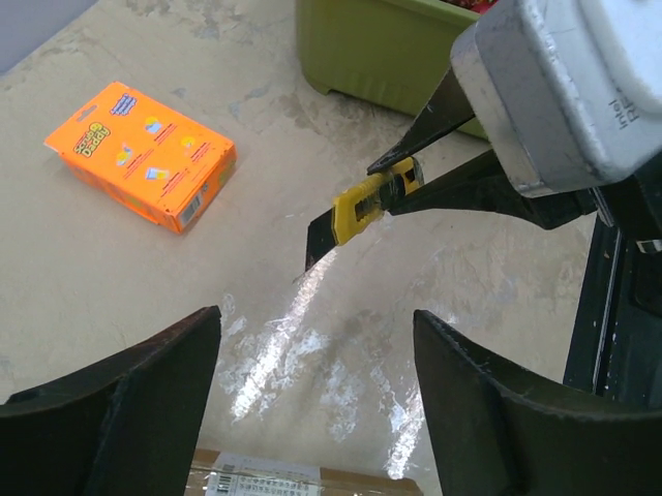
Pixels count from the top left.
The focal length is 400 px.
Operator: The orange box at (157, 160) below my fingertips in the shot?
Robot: No
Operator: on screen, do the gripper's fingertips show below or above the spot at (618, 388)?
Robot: Above
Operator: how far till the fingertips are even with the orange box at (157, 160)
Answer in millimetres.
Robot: 248 millimetres
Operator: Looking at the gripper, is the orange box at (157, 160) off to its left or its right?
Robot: Left
